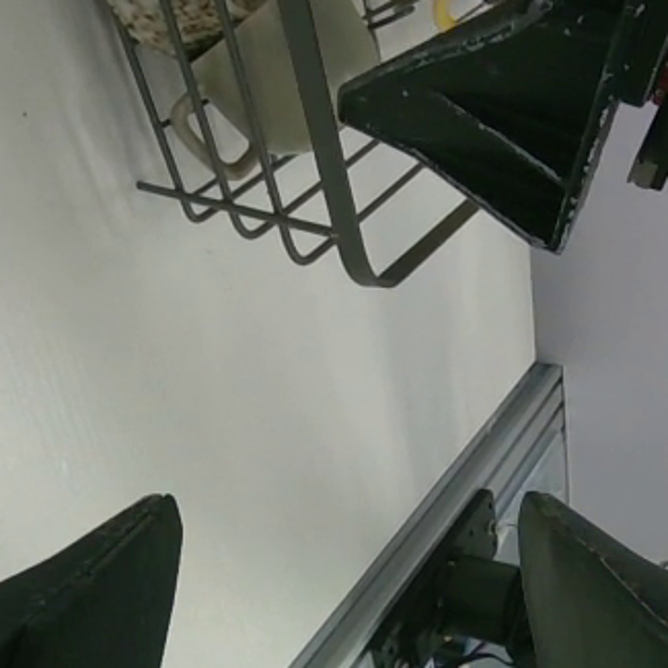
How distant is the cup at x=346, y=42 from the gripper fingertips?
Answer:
The separation between the fingertips and the cup at x=346, y=42 measures 20.6 cm.
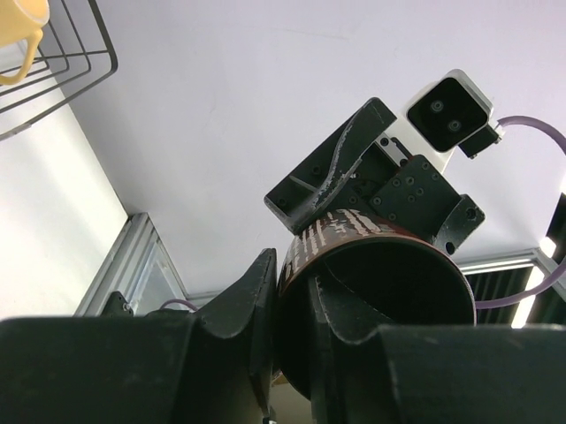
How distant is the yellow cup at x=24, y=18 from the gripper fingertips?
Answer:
The separation between the fingertips and the yellow cup at x=24, y=18 measures 36.2 cm.
